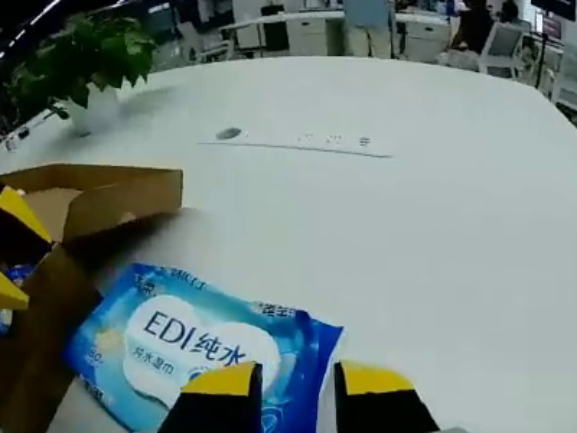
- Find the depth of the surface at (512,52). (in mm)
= 1621
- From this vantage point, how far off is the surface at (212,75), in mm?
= 821
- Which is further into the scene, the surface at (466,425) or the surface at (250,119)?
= surface at (250,119)
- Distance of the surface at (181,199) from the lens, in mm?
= 319
